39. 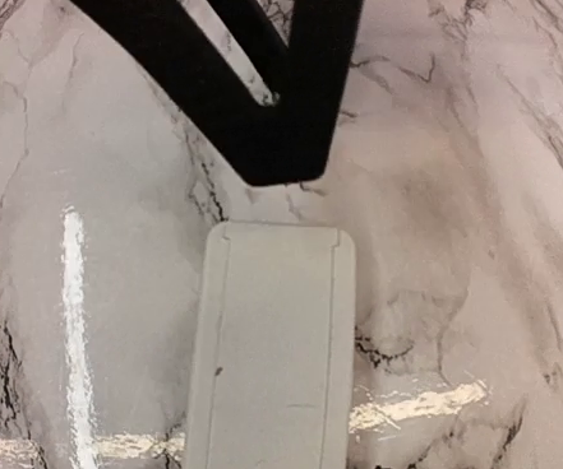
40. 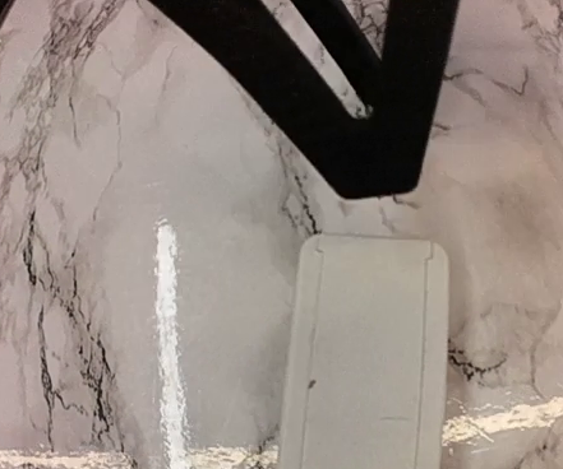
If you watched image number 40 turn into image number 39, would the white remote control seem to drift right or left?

left

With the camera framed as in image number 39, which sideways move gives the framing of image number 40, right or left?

left

